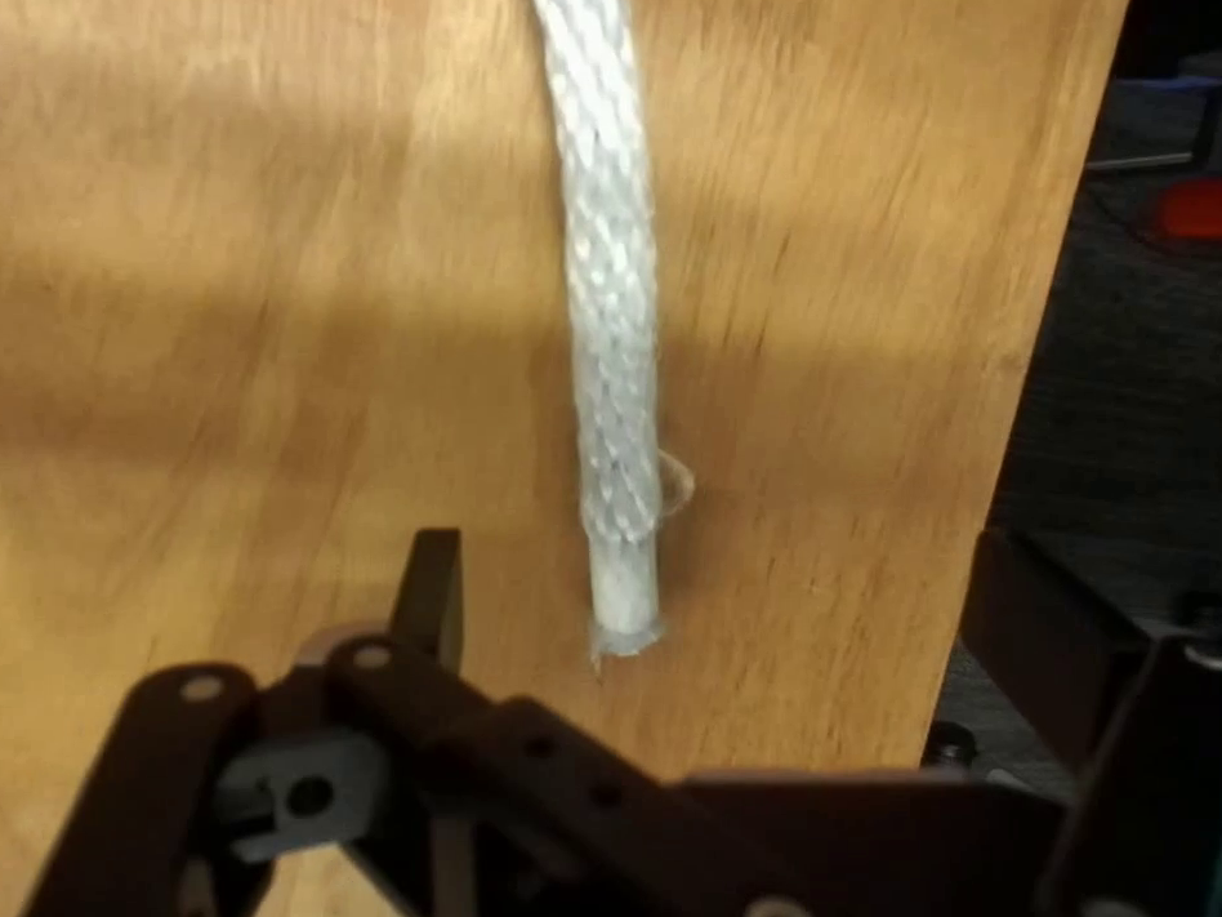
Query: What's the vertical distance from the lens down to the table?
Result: 184 mm.
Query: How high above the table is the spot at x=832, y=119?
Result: 0 mm.
